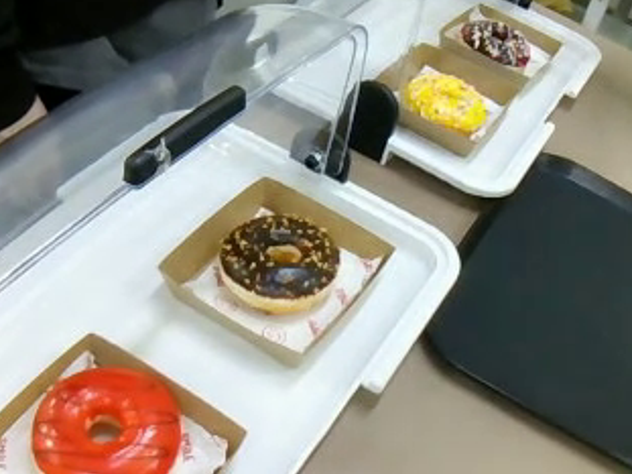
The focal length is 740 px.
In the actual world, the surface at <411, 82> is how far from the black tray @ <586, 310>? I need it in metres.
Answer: 0.308 metres
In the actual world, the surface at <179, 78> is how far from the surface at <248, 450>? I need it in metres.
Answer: 0.244 metres
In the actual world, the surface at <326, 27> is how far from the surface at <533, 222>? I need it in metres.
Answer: 0.299 metres
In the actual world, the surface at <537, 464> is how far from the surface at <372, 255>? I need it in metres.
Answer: 0.217 metres
